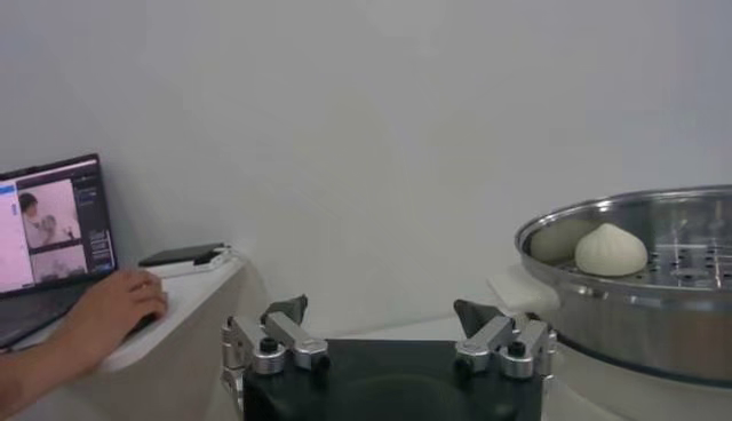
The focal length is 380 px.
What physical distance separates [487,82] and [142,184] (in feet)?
2.24

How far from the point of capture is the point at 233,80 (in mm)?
684

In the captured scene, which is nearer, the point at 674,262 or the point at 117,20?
the point at 674,262

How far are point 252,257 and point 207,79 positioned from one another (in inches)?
13.57

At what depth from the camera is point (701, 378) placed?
265mm

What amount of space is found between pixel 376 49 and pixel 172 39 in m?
0.38

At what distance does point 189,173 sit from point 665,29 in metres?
0.85

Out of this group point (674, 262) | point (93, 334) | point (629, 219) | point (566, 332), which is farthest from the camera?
point (629, 219)

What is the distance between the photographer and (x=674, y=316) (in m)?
0.26

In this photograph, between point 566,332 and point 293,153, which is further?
point 293,153

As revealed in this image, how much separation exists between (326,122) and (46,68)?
563 millimetres

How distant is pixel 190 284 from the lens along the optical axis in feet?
2.05

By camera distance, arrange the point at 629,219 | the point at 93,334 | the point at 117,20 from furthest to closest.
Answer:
the point at 117,20, the point at 629,219, the point at 93,334

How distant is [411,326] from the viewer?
71.3 centimetres

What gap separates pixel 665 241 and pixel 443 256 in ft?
1.09

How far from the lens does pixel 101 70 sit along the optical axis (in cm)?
71.0

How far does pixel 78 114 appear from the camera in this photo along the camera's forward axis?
0.73 metres

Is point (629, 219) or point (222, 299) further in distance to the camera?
point (222, 299)

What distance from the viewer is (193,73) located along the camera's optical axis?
0.69 m

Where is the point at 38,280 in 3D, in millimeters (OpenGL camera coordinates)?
(-661, -138, -746)

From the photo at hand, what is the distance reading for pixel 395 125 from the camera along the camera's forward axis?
26.26 inches

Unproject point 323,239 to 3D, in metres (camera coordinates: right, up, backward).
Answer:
(-0.085, -0.053, -0.720)

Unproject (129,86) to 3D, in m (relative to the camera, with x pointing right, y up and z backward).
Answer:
(-0.453, 0.239, -0.709)
